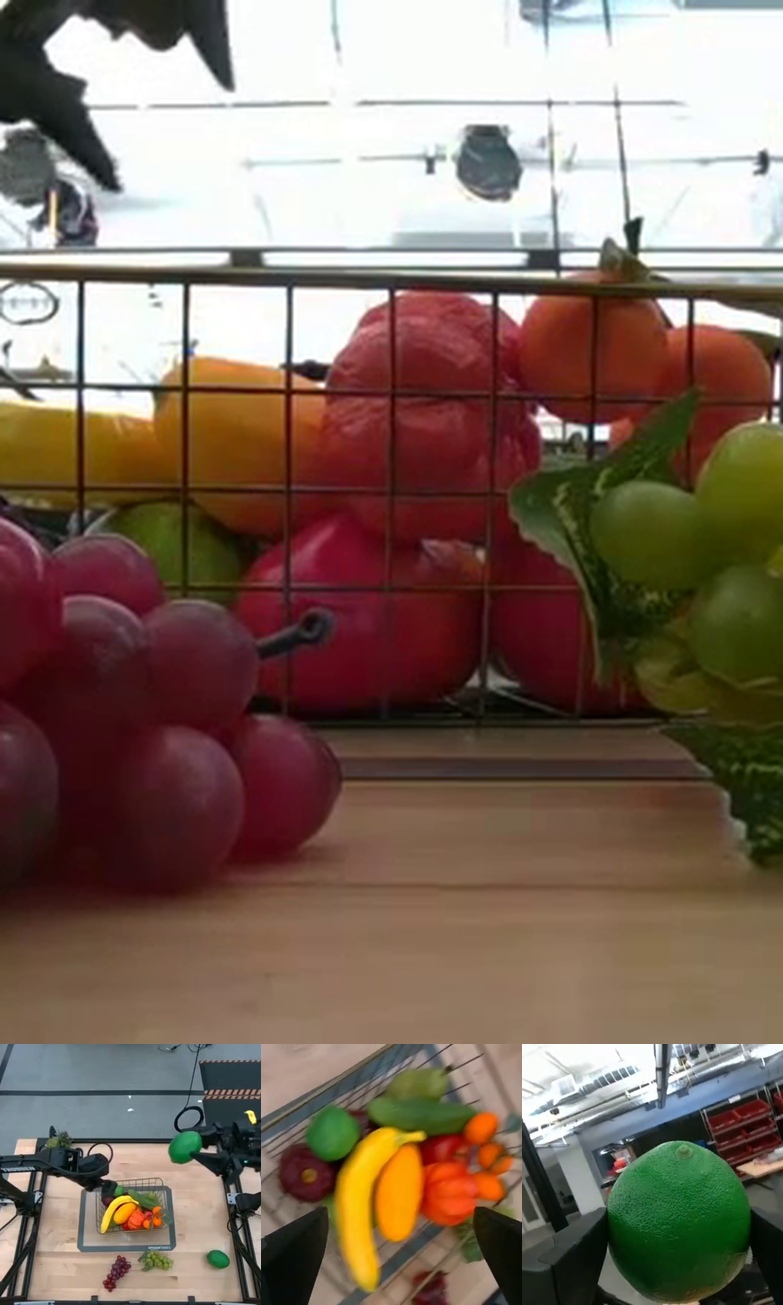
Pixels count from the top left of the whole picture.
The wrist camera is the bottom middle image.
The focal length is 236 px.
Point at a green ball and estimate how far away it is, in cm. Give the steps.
Position in the image: (332, 1132)
Edge pixels: (314, 1153), (349, 1115)
Size in pixels = sqrt((349 - 314)**2 + (1153 - 1115)**2) = 52 px
Actual size ~ 4.8 cm
Depth = focal length * actual size / size in pixels = 236 * 4.8 / 52 = 21.8 cm
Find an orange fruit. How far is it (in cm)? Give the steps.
Position in the image: (398, 1192)
Edge pixels: (399, 1148), (399, 1240)
Size in pixels = 1240 - 1148 = 92 px
Actual size ~ 9.8 cm
Depth = focal length * actual size / size in pixels = 236 * 9.8 / 92 = 25.1 cm
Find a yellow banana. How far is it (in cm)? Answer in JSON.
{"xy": [359, 1200], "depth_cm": 23.4}
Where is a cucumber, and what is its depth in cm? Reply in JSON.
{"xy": [424, 1114], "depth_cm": 26.5}
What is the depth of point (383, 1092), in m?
0.346
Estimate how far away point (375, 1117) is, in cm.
24.2
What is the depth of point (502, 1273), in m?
0.084
